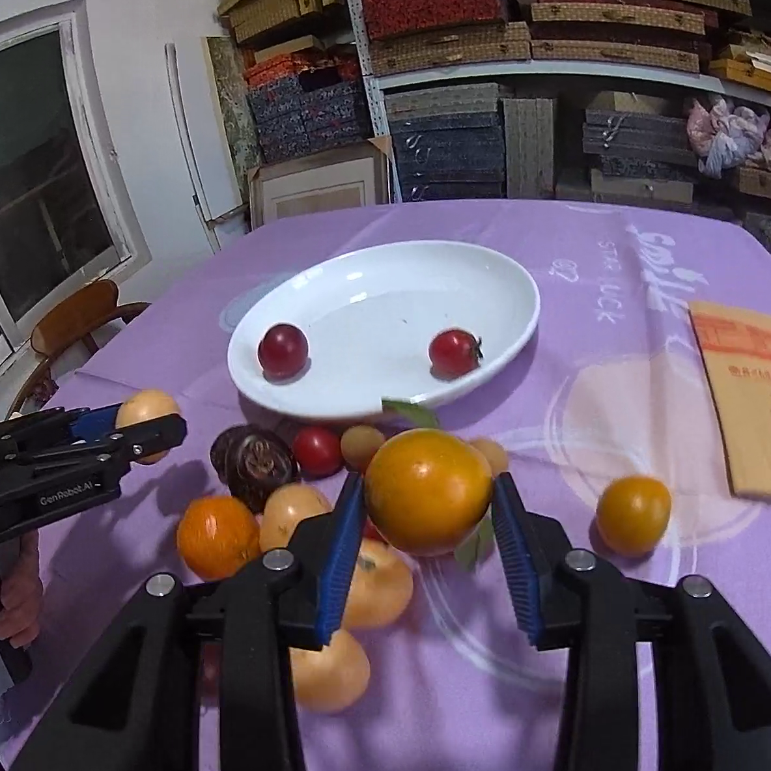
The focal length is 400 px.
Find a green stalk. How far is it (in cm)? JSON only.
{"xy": [414, 412], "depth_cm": 20.7}
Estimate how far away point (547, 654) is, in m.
0.140
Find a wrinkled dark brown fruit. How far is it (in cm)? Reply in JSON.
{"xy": [252, 462], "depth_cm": 21.2}
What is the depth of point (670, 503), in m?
0.157
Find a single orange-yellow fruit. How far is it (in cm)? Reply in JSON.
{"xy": [633, 516], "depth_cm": 15.4}
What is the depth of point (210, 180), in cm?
127.3
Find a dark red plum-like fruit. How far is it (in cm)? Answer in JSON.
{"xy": [282, 351], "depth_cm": 28.3}
